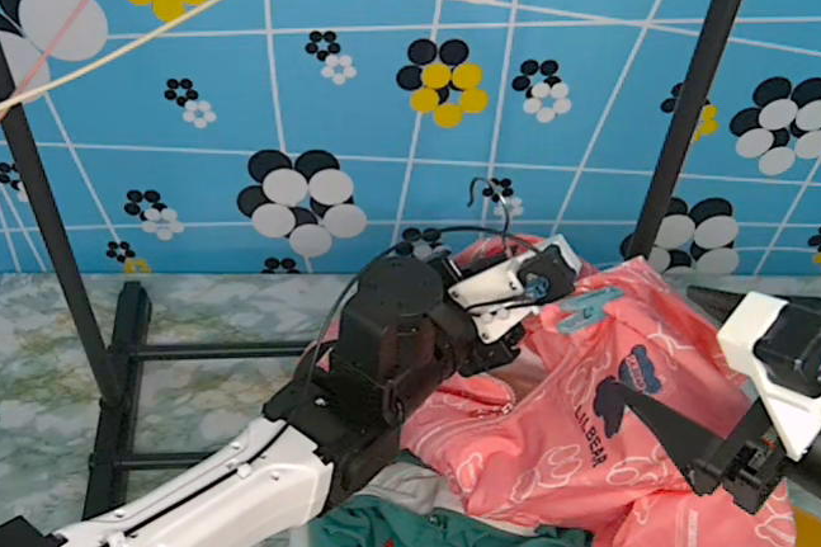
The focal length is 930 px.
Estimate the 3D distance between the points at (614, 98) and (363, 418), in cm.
61.5
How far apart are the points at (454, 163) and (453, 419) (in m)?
0.446
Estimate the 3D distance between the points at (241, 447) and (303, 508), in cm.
5.7
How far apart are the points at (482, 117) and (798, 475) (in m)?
0.697
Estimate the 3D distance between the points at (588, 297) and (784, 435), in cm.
20.9
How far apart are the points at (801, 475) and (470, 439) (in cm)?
32.1
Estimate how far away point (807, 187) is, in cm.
115.5
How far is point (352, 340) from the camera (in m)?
0.613
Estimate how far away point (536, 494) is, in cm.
71.0
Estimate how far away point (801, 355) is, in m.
0.414
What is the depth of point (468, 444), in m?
0.780
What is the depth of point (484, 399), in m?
0.828
